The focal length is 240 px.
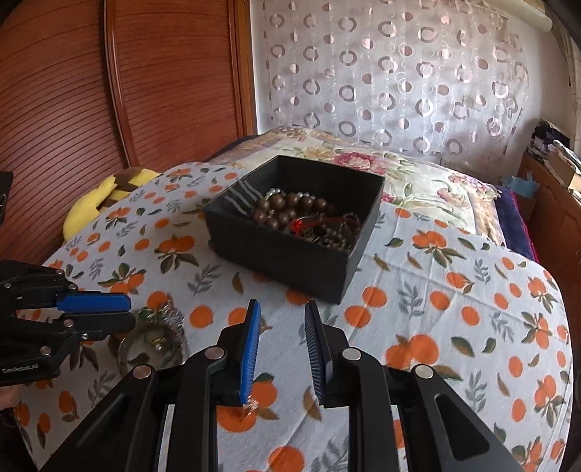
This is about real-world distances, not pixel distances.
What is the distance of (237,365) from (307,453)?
88 mm

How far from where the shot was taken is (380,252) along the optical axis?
222 millimetres

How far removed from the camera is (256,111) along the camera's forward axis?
2140 mm

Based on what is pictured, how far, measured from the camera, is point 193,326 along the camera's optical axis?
0.538 feet

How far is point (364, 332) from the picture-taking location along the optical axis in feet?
0.521

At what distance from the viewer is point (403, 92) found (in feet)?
4.878

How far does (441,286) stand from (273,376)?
16.4 cm

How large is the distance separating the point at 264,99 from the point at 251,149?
1326mm

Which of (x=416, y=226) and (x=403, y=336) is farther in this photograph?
(x=416, y=226)

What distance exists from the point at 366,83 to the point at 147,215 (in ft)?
6.359

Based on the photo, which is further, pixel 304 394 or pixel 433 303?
pixel 433 303

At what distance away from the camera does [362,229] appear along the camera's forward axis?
159 mm

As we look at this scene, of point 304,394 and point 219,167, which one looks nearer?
point 304,394

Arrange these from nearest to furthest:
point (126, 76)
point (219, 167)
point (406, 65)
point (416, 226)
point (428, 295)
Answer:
point (428, 295) → point (416, 226) → point (219, 167) → point (126, 76) → point (406, 65)

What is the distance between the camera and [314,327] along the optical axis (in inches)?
3.78

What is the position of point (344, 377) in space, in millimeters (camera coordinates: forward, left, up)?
(69, -19, -48)

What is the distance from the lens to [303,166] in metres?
0.261

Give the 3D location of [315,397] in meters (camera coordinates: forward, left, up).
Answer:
(0.123, -0.016, -0.100)

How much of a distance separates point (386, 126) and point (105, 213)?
6.543 ft

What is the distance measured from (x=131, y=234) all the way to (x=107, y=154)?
2.233 feet

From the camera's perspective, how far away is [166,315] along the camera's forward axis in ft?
0.558

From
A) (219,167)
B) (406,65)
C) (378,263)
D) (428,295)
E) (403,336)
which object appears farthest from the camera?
(406,65)

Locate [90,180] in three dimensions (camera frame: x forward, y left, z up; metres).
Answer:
(0.615, 0.709, 0.210)
